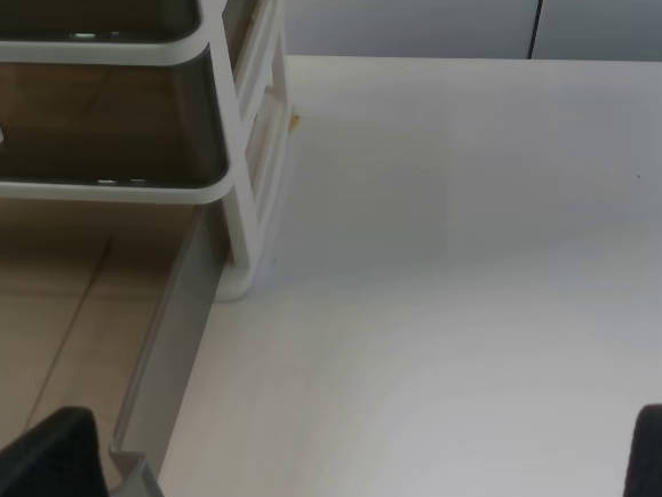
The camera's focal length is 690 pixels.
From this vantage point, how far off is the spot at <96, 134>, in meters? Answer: 0.376 m.
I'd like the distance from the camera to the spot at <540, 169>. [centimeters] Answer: 53.5 cm.
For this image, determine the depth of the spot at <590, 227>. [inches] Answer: 19.6 in.
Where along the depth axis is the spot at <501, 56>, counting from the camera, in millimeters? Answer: 712 mm.
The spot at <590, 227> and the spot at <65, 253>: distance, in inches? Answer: 14.4 in.
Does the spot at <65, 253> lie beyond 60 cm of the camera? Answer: Nope.
